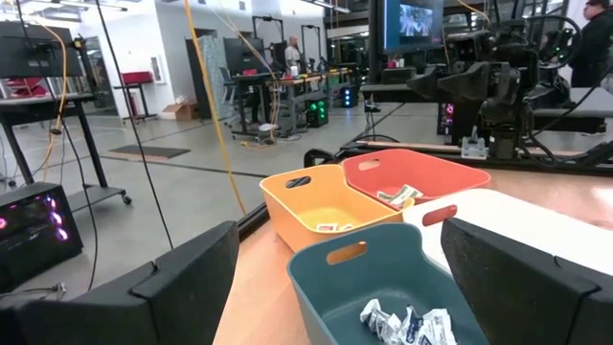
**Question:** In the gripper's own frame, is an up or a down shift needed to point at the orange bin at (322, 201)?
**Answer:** down

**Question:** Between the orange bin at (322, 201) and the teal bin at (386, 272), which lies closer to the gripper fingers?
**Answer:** teal bin

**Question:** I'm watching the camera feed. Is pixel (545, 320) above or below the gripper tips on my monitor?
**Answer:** below

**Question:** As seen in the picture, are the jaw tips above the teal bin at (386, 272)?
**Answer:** yes

